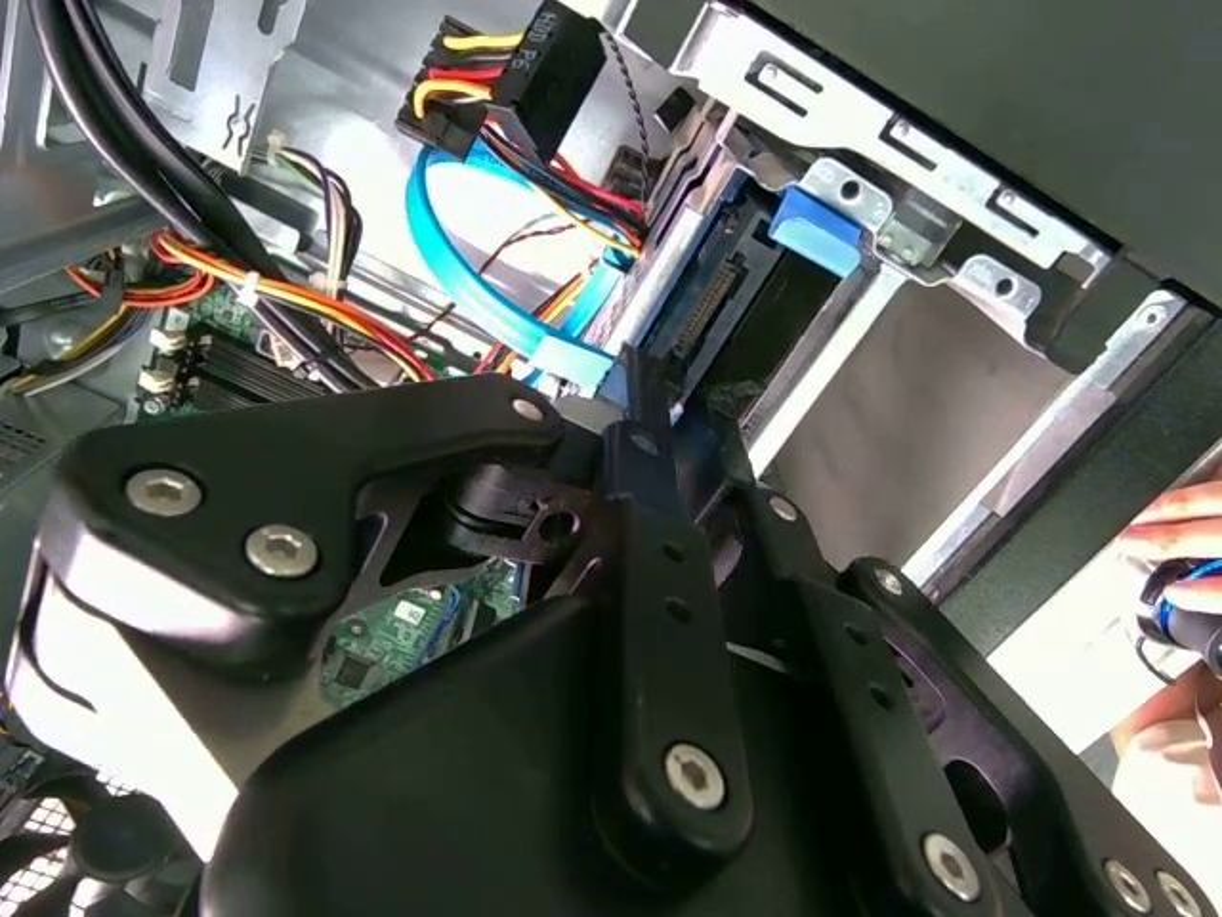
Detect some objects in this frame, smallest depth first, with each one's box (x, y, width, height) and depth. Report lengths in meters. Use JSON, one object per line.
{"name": "black power connector", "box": [397, 0, 208, 164], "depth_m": 0.117}
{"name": "blue plastic latch", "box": [769, 187, 92, 90], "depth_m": 0.135}
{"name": "black cable", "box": [29, 0, 347, 392], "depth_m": 0.161}
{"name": "orange wire bundle", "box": [151, 233, 286, 147], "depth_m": 0.211}
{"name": "orange wire bundle", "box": [474, 273, 114, 101], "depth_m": 0.237}
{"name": "orange wire bundle", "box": [67, 267, 151, 42], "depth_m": 0.266}
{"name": "green circuit board", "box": [187, 287, 75, 61], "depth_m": 0.302}
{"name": "green circuit board", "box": [321, 562, 198, 147], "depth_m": 0.386}

